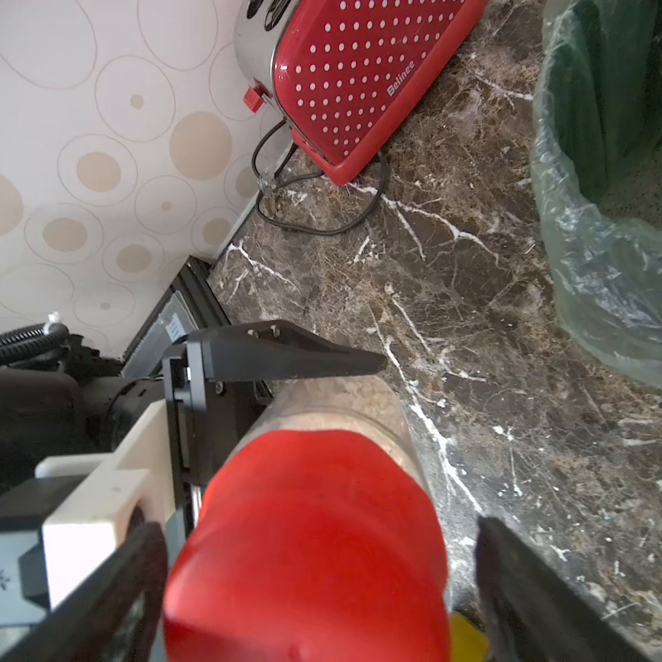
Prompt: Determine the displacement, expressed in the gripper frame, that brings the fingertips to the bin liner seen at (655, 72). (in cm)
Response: Right by 21.9 centimetres; up by 12.0 centimetres; forward by 22.9 centimetres.

